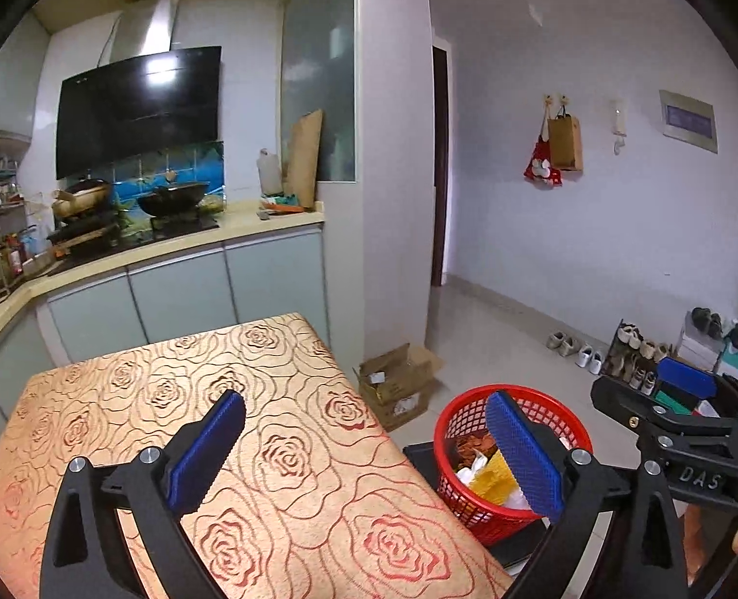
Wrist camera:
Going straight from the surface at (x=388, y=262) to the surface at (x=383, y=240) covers 0.09 m.
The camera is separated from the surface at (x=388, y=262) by 1.03 m.
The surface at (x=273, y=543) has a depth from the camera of 0.18 m.
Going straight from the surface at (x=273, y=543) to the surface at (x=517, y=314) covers 2.19 m.
